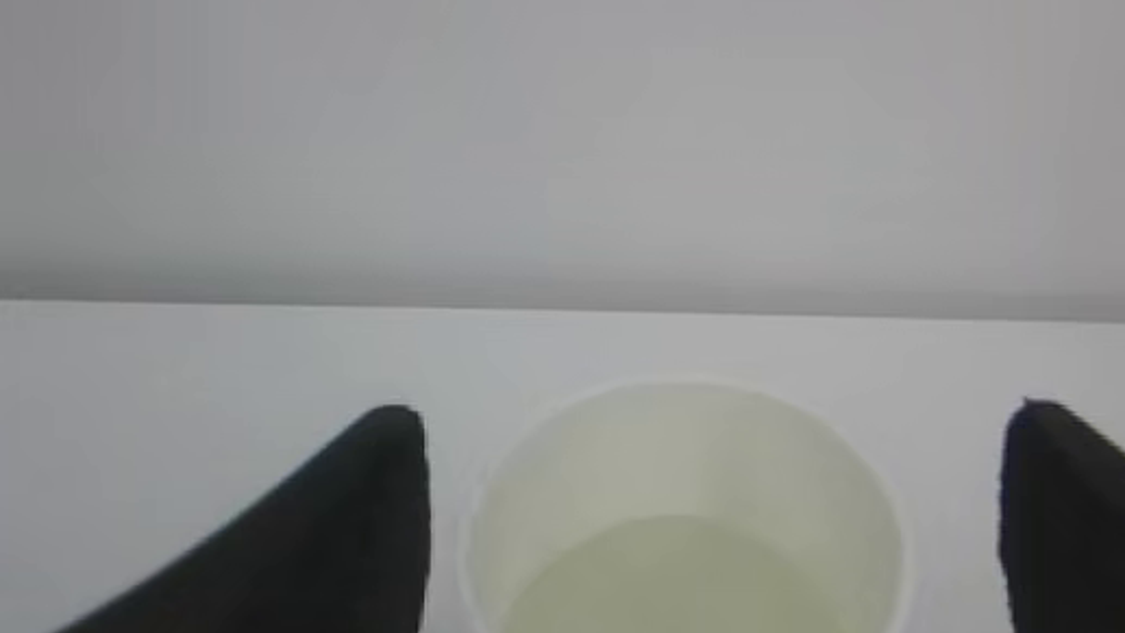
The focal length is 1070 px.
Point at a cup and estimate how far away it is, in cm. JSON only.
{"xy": [684, 562], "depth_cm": 23.1}
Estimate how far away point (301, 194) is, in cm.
42.8
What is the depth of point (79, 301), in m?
0.43
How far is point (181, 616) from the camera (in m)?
0.07
